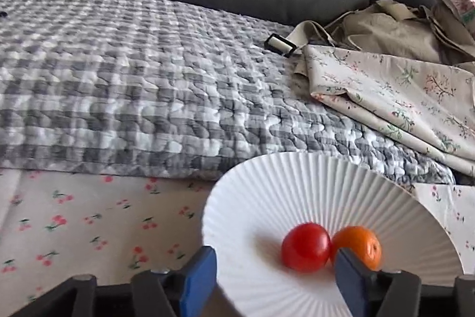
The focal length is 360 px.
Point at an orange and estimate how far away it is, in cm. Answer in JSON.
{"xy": [362, 240], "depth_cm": 26.0}
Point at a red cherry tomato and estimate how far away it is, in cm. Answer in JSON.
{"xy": [306, 247], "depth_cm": 25.3}
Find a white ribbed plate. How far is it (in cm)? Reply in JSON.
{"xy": [263, 197], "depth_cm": 29.5}
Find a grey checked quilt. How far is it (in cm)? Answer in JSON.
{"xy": [85, 80], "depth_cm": 30.4}
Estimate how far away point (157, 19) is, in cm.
54.7
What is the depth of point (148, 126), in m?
0.309
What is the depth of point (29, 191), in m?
0.254
